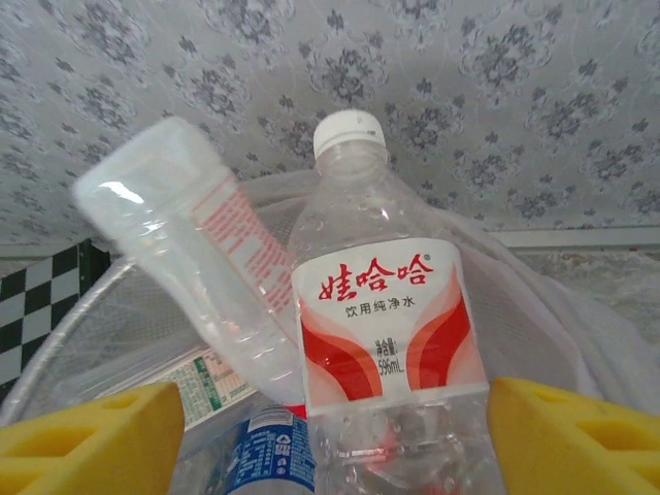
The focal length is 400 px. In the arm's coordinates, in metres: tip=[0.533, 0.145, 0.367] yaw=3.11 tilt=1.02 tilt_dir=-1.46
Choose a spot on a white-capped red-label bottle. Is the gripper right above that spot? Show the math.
White-capped red-label bottle: pixel (384, 330)
Going straight down, the gripper lands at: (358, 420)
Error right in the image ≈ 0.010 m
Error up in the image ≈ 0.024 m
Image right, in the arm's axes = (cos(yaw), sin(yaw)) = (cos(3.11), sin(3.11)) = (-1.000, 0.032)
Image up, in the arm's axes = (-sin(yaw), cos(yaw)) = (-0.032, -1.000)
Move = error right × image right + error up × image up = 0.010 × (-1.000, 0.032) + 0.024 × (-0.032, -1.000) = (-0.011, -0.024) m
Target = tip + move = (0.533, 0.145) + (-0.011, -0.024) = (0.522, 0.121) m
Distance to move = √((-0.011)² + (-0.024)²) = 0.026 m
Lined up (within 0.02 m)? 0.026 ≥ 0.02, so no
